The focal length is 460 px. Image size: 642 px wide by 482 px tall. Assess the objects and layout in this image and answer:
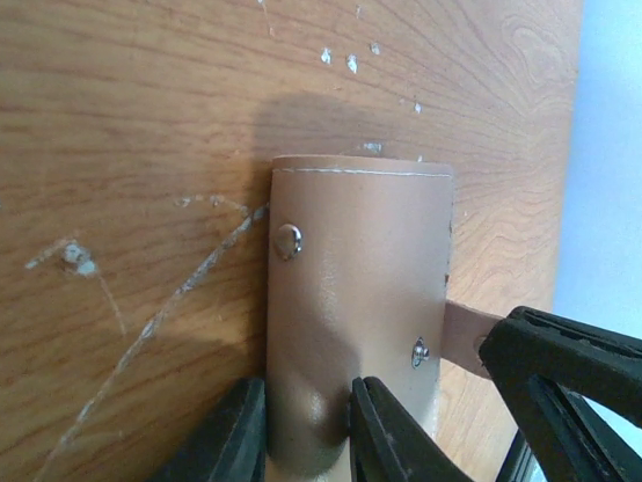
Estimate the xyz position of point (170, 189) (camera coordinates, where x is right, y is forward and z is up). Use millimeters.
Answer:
(-25, 75, 9)

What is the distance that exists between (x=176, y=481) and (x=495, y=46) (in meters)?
0.232

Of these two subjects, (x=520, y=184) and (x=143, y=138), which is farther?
(x=520, y=184)

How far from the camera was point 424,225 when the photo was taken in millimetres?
118

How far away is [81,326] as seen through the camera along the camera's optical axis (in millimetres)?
64

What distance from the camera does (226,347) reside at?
9.0cm

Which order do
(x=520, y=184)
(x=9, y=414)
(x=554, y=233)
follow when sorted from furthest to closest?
(x=554, y=233) > (x=520, y=184) > (x=9, y=414)

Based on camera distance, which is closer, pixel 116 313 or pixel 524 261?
pixel 116 313

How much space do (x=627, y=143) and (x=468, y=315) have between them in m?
0.487

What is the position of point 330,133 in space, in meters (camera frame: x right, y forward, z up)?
(0.002, 0.113, 0.027)

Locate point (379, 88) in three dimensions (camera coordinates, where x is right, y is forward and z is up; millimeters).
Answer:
(17, 131, 44)

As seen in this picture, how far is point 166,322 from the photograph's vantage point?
0.077 m

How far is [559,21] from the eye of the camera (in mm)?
353

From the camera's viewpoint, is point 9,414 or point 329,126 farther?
point 329,126

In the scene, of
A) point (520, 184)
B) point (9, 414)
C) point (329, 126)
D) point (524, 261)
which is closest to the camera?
point (9, 414)

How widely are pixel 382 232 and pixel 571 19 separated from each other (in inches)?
16.35

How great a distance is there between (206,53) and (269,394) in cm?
6.6

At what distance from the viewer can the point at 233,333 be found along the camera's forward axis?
9.1 cm

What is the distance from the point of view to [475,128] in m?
0.211

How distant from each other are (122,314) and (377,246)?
52 mm

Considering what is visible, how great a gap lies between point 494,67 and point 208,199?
0.635ft

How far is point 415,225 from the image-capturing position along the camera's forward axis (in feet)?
0.371

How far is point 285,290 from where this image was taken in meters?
0.087
